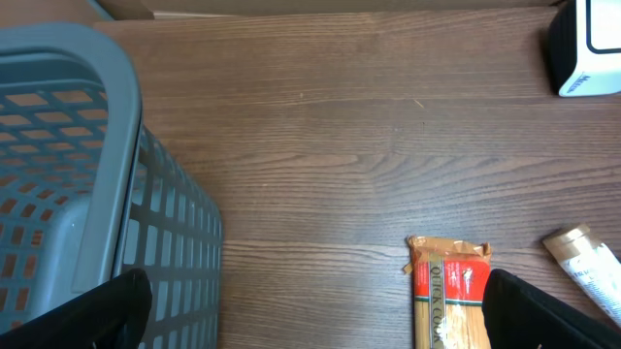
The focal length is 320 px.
**Which is the shorter reach from the fingertips, the pasta pack or the grey basket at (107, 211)?**
The grey basket

